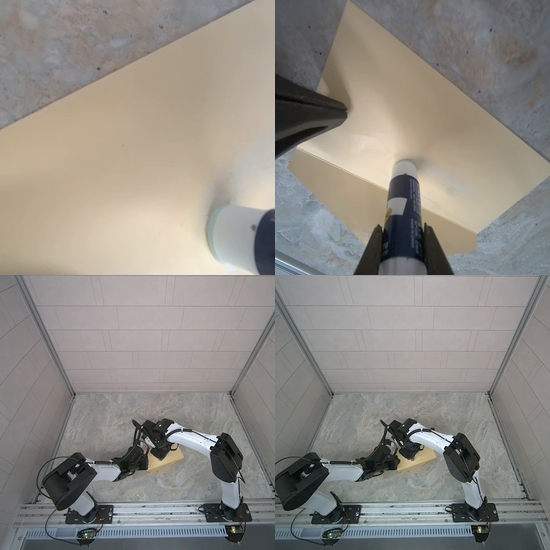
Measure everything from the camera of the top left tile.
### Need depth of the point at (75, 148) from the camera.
3.9 inches

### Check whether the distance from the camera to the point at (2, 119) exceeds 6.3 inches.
No

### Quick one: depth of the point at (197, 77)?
5.6 inches

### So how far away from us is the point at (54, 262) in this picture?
3.6 inches

